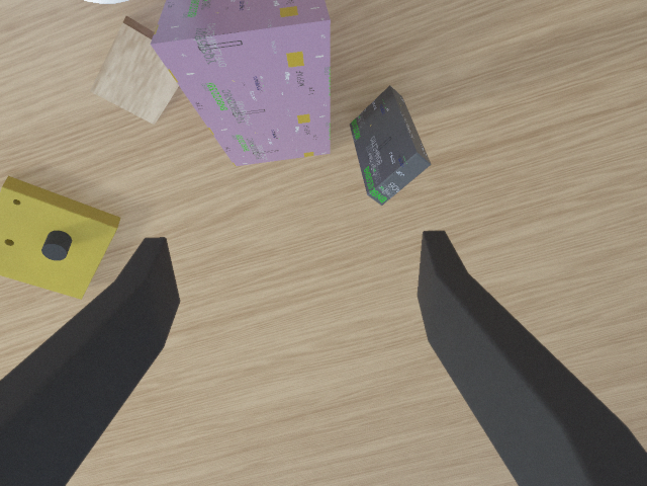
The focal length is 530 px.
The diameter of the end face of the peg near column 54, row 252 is 1.8 cm.
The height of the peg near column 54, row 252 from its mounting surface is 1.6 cm.
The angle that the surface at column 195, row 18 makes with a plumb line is 0°.
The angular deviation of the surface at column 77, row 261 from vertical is 90°.
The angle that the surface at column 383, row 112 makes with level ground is 90°.
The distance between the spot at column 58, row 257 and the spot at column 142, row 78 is 16.5 cm.
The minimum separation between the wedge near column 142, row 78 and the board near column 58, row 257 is 9.5 cm.
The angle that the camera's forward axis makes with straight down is 43°.
